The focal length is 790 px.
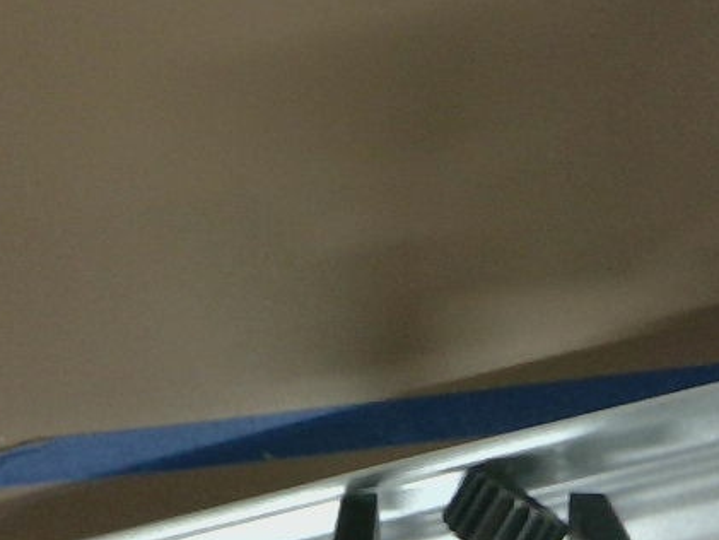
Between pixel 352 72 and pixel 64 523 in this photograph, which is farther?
pixel 64 523

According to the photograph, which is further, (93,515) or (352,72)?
(93,515)

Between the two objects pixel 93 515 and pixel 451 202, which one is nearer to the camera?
pixel 451 202

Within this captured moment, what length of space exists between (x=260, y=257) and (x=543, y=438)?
68mm

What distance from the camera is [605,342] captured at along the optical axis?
156 mm

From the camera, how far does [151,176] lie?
0.553ft

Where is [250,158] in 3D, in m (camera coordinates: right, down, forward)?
(-0.022, -0.023, 0.164)

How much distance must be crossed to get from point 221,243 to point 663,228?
90 millimetres

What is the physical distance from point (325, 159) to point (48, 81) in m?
0.061

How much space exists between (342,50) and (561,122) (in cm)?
4.6

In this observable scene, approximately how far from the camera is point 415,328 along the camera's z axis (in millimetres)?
163

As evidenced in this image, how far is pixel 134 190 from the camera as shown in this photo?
17.0 cm

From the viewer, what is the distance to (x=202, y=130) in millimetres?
165

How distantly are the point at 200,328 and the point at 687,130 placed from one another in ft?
0.349

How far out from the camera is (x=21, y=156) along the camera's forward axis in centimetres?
17.3

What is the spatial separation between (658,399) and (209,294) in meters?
0.093

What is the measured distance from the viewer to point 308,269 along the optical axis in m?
0.165

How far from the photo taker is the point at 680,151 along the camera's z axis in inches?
5.87

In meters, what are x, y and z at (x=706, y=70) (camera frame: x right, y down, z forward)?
(0.066, -0.038, 0.146)

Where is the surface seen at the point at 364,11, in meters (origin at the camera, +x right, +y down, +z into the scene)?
(0.001, -0.051, 0.156)

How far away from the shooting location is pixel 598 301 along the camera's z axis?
0.155m
